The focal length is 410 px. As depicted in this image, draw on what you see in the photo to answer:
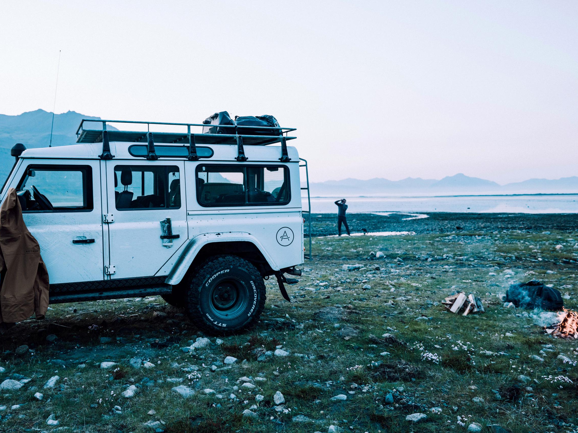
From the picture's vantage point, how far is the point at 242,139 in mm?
6819

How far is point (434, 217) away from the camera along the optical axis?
3916 cm

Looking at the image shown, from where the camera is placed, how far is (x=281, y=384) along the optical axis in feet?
15.3

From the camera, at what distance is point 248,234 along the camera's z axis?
646 cm

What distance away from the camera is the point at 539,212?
47572 mm

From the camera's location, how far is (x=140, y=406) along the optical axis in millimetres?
4135

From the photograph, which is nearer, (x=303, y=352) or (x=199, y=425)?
(x=199, y=425)

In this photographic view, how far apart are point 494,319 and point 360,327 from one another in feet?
7.99

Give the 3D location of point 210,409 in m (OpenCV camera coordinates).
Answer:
(-0.79, 1.94, 4.09)

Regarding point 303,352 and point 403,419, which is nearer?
point 403,419

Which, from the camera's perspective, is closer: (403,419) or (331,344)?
(403,419)

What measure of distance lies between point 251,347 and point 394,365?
1980mm

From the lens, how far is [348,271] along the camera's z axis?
12.2 m

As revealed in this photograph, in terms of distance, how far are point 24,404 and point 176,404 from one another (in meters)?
1.51

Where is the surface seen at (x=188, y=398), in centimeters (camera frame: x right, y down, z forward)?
(-106, 193, 432)

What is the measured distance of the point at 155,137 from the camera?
6.50 meters

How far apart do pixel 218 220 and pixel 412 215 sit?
41367 mm

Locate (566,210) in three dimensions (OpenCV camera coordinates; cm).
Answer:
(3471, -72, 5130)

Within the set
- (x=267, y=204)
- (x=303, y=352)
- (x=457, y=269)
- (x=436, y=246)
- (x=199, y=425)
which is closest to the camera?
(x=199, y=425)

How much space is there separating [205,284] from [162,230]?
1.05m

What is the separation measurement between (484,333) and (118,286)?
5639mm

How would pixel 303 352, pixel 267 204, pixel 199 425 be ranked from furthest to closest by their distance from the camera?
pixel 267 204, pixel 303 352, pixel 199 425

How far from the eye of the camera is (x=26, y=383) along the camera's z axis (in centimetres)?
459
